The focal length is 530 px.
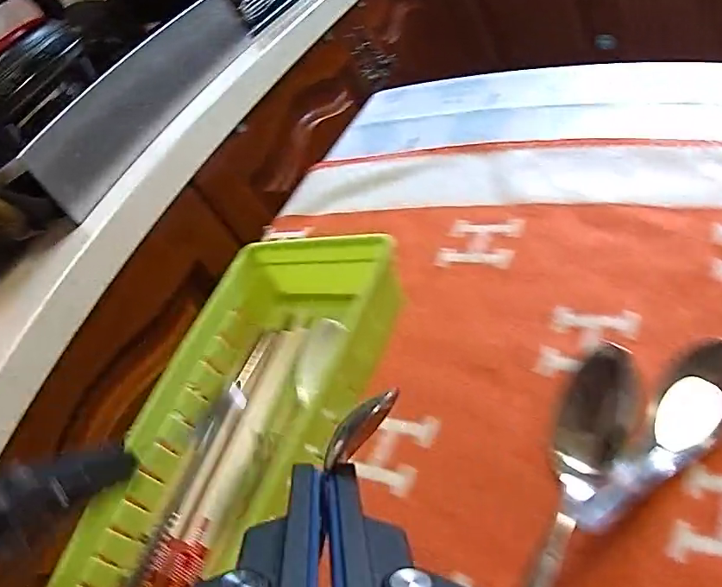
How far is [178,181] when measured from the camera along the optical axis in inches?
18.31

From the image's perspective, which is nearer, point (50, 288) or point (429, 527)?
point (429, 527)

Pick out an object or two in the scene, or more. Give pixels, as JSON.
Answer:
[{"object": "thin metal spoon", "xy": [362, 425]}]

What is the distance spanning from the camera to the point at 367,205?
16.60 inches

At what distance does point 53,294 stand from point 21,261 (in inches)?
6.50

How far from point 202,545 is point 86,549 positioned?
0.07 meters

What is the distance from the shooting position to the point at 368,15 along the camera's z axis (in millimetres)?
771

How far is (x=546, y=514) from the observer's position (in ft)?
0.68

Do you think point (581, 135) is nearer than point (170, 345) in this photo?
Yes

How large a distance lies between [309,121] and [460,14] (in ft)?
2.00

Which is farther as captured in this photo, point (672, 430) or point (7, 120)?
point (7, 120)

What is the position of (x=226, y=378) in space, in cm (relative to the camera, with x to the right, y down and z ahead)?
(-9.0, 5.6, 34.2)

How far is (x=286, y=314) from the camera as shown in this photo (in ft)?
1.21

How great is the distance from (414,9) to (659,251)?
2.712ft

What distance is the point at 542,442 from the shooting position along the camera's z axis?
230mm

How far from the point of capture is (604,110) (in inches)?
15.14

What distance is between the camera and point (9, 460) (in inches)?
13.25

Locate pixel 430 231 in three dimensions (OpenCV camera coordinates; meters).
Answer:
(0.048, -0.043, 0.367)
